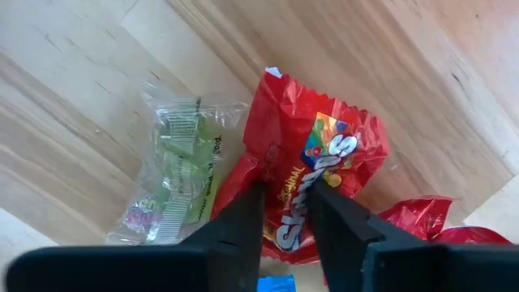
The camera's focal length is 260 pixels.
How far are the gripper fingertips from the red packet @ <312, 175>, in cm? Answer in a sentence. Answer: The gap between the jaw tips and the red packet @ <312, 175> is about 2 centimeters.
